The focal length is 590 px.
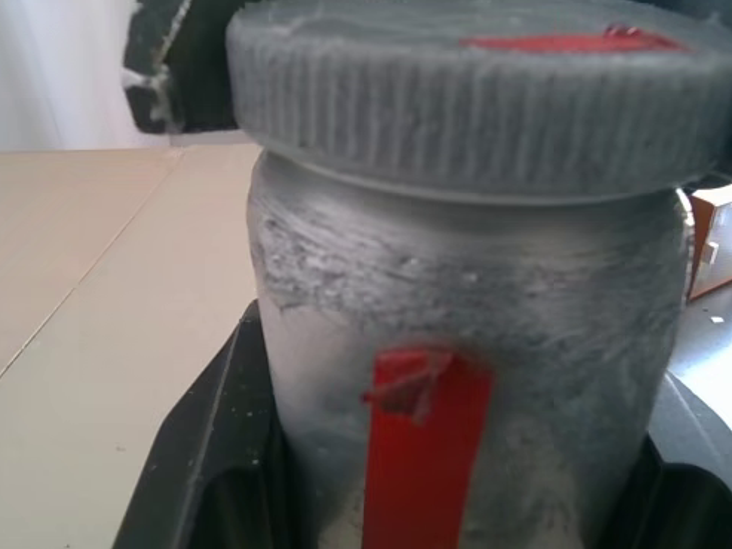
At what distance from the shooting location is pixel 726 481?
2.29 inches

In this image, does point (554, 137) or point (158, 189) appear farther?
point (158, 189)

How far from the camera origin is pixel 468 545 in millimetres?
61

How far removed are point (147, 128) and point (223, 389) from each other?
0.096 feet

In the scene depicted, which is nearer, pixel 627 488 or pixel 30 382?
pixel 627 488

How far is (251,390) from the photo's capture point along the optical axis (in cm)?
6.5

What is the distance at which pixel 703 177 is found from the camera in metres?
0.061

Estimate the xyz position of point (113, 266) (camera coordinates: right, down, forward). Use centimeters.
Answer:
(-18.9, -0.6, 43.7)

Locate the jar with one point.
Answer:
(468, 355)

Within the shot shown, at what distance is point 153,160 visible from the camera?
62.9cm

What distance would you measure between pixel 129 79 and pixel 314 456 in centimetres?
4.1

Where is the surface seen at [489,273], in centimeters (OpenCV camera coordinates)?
(1.1, 0.0, 5.3)

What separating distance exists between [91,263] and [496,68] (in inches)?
17.67

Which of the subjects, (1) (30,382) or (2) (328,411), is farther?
(1) (30,382)

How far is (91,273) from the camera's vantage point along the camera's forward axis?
0.428 meters

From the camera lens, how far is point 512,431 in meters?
0.055

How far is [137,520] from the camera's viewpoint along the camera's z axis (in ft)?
0.182

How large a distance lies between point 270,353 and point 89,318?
360 millimetres
